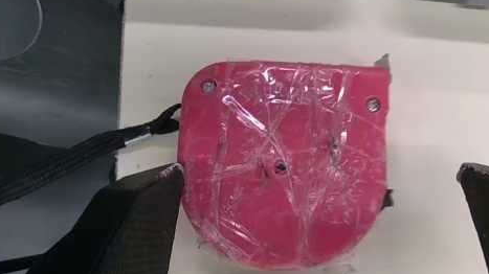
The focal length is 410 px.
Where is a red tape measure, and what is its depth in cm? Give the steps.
Location: (287, 162)
Opposite edges: (283, 62), (287, 269)
Apparent size = sqrt((287 - 283)^2 + (269 - 62)^2) = 207 px
Real size: about 5.5 cm
Distance = focal length * real size / apparent size = 410 * 5.5 / 207 = 10.9 cm
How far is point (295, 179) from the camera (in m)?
0.106
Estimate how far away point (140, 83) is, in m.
0.120
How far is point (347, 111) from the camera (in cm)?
11.1
